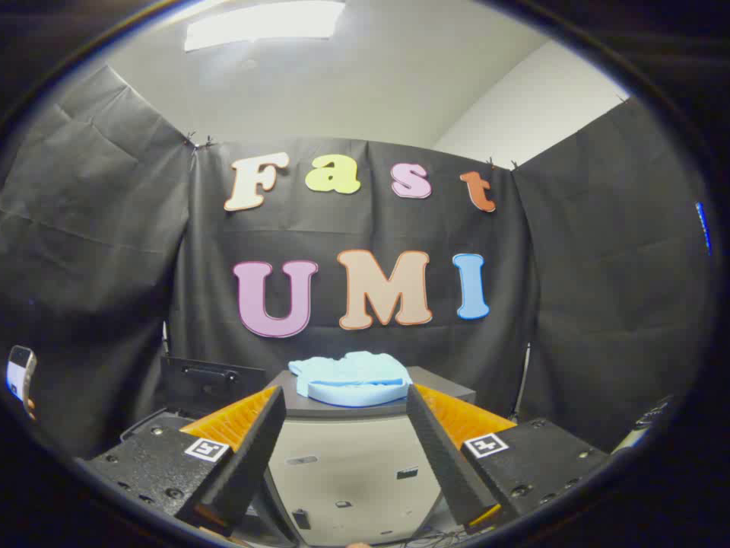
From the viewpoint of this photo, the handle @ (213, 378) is 50.6 centimetres away.
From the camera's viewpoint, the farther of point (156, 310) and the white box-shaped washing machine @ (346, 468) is point (156, 310).
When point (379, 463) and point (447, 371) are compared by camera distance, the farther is point (447, 371).
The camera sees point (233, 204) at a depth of 85.5 centimetres.
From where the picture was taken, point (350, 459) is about 29.1 centimetres away.
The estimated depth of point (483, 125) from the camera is 132.3 centimetres.
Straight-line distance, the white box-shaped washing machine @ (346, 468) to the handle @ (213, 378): 43.3 centimetres.
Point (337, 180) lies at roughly 93.2 centimetres from the camera.
